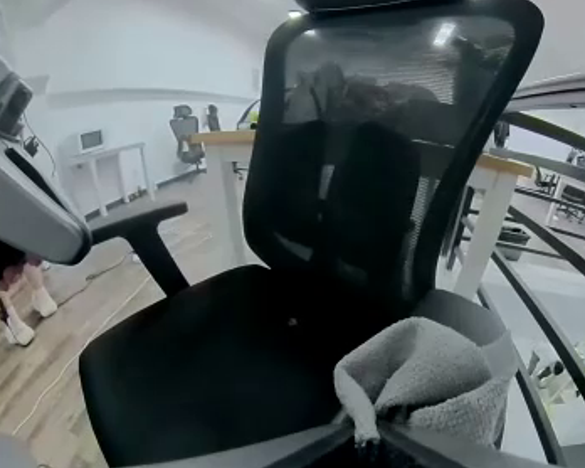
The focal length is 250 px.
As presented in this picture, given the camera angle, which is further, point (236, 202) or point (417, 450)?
point (236, 202)

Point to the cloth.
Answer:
[427, 366]

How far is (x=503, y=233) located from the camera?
1.28 metres

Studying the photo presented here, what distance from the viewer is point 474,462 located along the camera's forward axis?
0.135ft

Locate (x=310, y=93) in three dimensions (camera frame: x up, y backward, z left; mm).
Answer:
(261, -471, -21)

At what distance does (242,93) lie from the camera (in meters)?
5.33

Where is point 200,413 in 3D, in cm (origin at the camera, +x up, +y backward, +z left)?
(-22.4, -28.9, 13.7)

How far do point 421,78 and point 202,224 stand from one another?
7.467ft

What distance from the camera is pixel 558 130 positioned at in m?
0.88

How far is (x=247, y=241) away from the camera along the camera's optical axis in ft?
2.11

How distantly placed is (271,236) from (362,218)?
0.23 metres

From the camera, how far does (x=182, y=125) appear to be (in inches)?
157.48

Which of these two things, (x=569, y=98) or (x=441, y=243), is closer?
(x=441, y=243)

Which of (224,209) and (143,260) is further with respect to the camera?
(224,209)

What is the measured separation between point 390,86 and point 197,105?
4.83 metres

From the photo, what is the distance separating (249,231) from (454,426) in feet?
1.88

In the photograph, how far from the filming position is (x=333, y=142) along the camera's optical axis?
0.43 meters

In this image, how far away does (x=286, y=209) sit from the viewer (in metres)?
0.52
